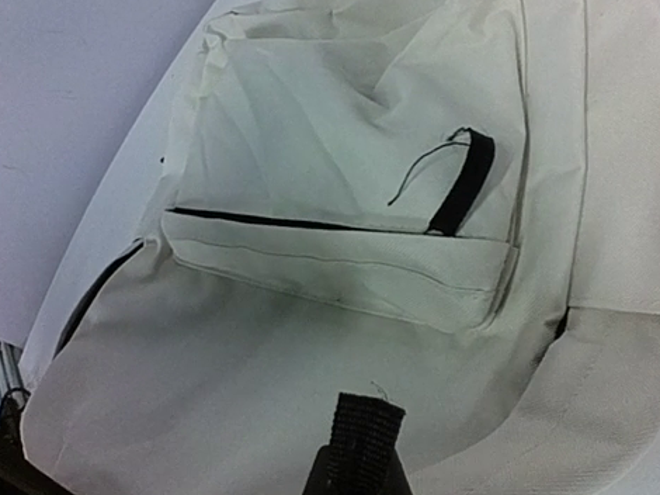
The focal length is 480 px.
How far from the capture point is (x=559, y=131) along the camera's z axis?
183mm

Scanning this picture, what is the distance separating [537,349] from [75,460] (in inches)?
8.49

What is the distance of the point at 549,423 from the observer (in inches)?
5.29

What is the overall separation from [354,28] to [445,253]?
0.593 feet

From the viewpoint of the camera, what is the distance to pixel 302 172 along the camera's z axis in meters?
0.24

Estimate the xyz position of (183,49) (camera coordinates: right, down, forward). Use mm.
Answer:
(-199, -259, 589)

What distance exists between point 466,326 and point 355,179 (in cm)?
7.9

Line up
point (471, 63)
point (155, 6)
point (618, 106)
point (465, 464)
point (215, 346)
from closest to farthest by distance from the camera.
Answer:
point (465, 464), point (618, 106), point (471, 63), point (215, 346), point (155, 6)

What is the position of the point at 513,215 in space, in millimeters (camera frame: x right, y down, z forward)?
(73, -12, 184)

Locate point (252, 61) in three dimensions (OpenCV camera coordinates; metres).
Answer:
(-0.047, -0.108, 0.266)

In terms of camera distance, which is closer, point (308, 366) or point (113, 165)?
point (308, 366)

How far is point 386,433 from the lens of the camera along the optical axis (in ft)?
0.25

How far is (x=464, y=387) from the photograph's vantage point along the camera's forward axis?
0.594 feet

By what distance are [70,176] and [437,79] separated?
1.673 feet

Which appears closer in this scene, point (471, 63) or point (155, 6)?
point (471, 63)

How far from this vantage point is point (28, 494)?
0.15m

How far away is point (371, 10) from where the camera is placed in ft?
0.91

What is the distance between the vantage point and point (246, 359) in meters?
0.25

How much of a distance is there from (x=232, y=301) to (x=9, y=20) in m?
0.47

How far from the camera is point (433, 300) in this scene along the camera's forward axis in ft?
0.62

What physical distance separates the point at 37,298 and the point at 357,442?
631 mm

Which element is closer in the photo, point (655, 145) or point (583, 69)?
point (655, 145)

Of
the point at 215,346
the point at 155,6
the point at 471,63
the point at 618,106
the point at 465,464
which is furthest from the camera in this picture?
the point at 155,6
